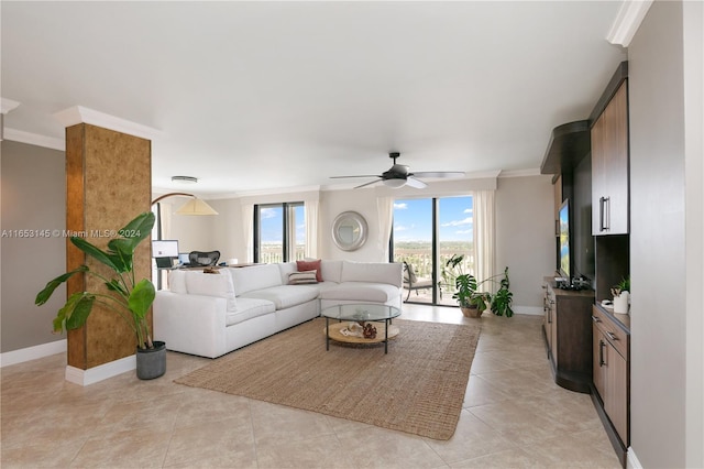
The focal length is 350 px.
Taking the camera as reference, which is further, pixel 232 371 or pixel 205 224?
pixel 205 224

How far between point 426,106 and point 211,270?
3176 millimetres

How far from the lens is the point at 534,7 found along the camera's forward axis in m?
1.81

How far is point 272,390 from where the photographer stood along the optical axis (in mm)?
3084

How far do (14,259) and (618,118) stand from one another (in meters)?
5.76

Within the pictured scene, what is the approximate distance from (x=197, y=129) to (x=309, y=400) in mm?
2970

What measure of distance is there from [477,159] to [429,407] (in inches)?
148

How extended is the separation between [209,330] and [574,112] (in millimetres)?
4325

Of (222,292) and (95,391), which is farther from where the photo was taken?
(222,292)

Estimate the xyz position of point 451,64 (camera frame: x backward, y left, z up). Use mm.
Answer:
(-2416, -682, 1164)

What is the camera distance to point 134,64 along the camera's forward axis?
2.39 metres

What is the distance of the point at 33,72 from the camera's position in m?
2.51

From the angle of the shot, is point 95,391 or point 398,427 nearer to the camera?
point 398,427

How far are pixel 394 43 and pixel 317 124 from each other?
167cm

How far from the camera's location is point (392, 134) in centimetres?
403

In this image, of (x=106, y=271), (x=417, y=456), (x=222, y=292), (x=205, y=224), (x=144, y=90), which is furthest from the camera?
(x=205, y=224)

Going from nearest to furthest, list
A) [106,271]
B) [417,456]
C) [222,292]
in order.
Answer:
1. [417,456]
2. [106,271]
3. [222,292]

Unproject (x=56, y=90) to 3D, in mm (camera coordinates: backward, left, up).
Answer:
(-2824, 2364, 1149)

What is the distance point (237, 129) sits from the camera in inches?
151

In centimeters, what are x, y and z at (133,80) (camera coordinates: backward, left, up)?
(-264, 163, 115)

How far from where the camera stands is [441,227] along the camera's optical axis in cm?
697

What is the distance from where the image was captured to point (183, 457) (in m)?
2.16

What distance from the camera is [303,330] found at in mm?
5062
